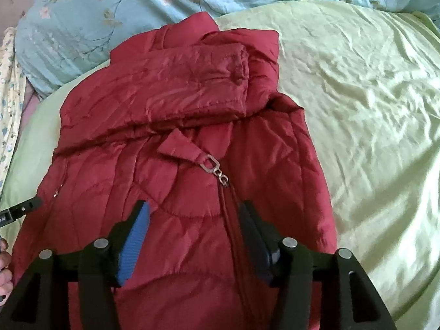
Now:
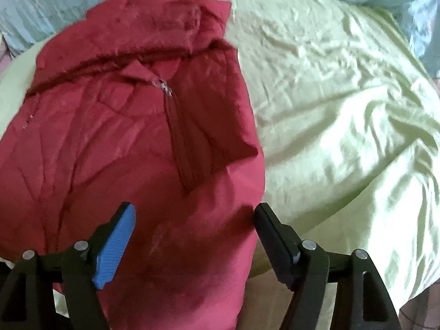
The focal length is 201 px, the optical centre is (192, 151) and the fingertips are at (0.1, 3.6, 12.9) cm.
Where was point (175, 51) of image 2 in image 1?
[225, 115]
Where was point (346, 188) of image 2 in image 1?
[412, 290]
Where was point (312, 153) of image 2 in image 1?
[389, 263]
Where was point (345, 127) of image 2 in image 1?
[423, 213]
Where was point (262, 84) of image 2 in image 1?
[336, 159]
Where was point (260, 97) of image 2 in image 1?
[336, 181]
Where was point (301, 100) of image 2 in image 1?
[381, 180]
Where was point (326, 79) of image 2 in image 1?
[401, 139]
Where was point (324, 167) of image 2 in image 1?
[397, 273]
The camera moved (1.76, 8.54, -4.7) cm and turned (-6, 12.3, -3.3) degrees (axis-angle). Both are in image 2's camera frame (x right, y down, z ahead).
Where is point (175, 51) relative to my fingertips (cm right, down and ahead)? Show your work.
Match in image 1: (225, 115)
Lens distortion: too large to triangulate
Depth by eye ≈ 27.4 cm
Right of the camera ≈ -2.6 cm
Down from the camera ≈ -15.0 cm
From the fingertips = (right, down, depth) - fingertips = (-2.6, -15.0, 27.4) - (0.1, 3.6, 12.9) = (-2.7, -18.6, 14.5) cm
Would the fingertips close on that exact spot? no
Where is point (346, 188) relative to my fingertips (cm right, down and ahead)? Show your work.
Match in image 1: (412, 290)
Lens distortion: too large to triangulate
Depth by eye ≈ 14.5 cm
Right of the camera ≈ 14.5 cm
Down from the camera ≈ 3.6 cm
From the fingertips = (right, down, depth) - fingertips = (14.5, 3.6, 14.5) - (0.1, 3.6, 12.9) = (14.4, 0.0, 1.6) cm
Would the fingertips close on that exact spot? no
